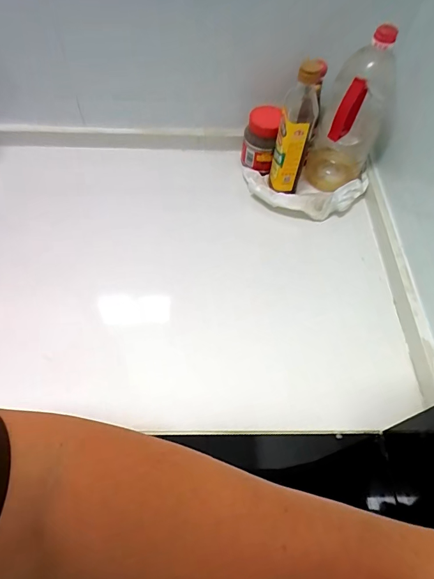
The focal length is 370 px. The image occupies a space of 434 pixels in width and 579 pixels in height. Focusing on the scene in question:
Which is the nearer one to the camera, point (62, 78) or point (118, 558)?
point (118, 558)

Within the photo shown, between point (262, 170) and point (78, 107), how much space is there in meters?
0.39

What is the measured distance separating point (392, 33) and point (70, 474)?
688 millimetres

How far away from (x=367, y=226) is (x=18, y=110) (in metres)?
0.74

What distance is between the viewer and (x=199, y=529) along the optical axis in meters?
0.16

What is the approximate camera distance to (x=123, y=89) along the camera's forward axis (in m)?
0.69

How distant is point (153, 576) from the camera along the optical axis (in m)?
0.16

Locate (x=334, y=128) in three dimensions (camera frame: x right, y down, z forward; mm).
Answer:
(208, -285, 663)

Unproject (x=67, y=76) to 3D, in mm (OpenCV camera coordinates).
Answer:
(-250, -358, 630)

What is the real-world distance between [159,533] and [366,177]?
74.8cm

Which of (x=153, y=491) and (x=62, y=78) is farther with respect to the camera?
(x=62, y=78)

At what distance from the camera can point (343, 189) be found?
716 mm

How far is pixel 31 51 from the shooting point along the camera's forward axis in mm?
553

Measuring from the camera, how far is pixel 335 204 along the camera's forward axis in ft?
2.30

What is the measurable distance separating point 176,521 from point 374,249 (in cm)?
64.0

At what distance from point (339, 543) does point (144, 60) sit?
62.4 cm

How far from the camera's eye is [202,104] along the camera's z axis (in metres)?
0.79

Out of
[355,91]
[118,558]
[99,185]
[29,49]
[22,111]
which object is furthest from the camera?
[99,185]

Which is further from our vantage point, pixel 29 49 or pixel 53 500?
pixel 29 49

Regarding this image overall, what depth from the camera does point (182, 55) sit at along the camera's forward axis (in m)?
0.56

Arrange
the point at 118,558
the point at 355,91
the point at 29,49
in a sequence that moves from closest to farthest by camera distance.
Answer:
the point at 118,558, the point at 29,49, the point at 355,91

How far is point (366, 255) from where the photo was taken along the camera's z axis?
0.70 metres

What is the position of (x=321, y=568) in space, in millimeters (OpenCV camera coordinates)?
(43, 115, 155)
